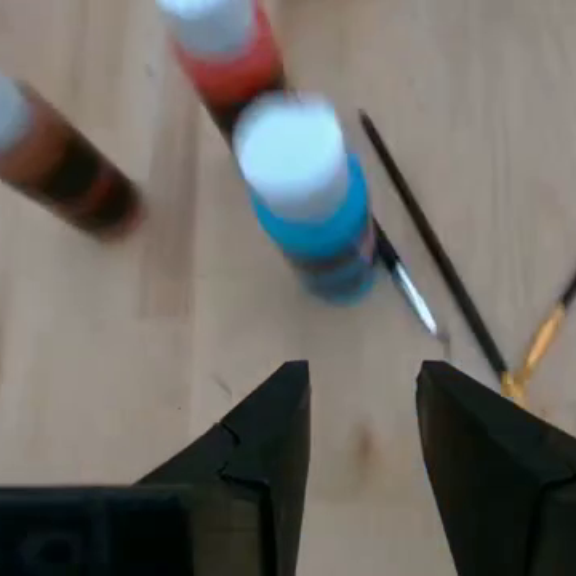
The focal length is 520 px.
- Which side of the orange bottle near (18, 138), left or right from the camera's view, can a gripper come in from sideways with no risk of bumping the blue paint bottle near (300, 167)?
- Left
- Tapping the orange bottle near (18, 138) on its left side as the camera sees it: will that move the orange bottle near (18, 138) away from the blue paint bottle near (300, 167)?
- No
